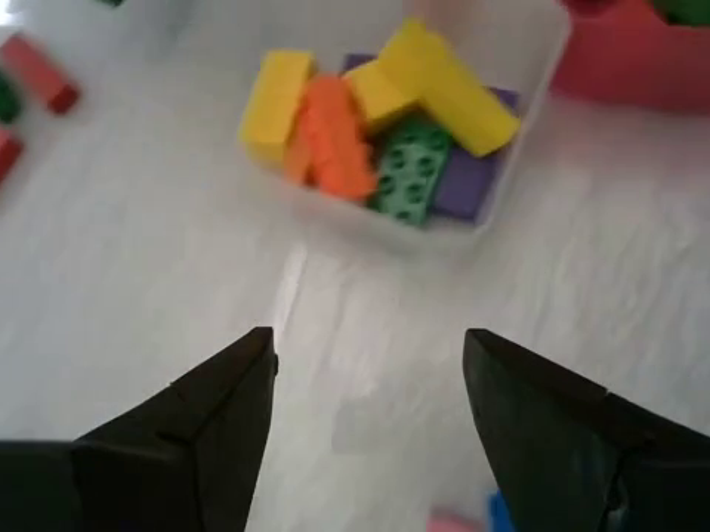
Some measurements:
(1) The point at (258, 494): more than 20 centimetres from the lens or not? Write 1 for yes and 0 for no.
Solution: 1
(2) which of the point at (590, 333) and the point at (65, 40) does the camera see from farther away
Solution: The point at (65, 40).
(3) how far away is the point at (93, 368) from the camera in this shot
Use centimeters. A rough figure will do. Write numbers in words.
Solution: Twenty-eight centimetres.
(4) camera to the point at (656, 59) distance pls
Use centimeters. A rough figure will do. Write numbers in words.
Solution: Twenty-three centimetres.
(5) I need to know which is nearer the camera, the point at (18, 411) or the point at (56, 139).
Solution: The point at (18, 411).
